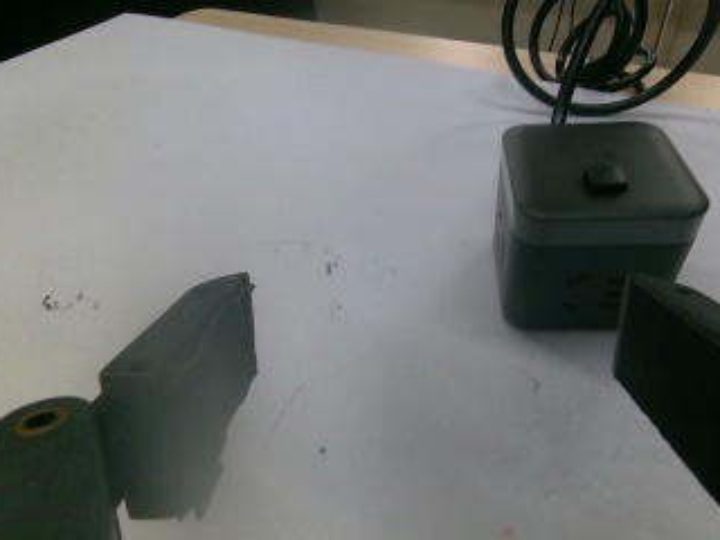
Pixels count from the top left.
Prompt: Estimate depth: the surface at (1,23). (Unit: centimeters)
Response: ~77.6 centimeters.

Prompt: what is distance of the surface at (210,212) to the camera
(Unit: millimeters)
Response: ~269 millimeters.

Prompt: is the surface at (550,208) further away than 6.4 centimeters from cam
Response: Yes.

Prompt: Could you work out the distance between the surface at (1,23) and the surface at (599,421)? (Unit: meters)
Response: ~0.976 meters.

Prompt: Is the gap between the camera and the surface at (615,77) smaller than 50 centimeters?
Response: Yes.

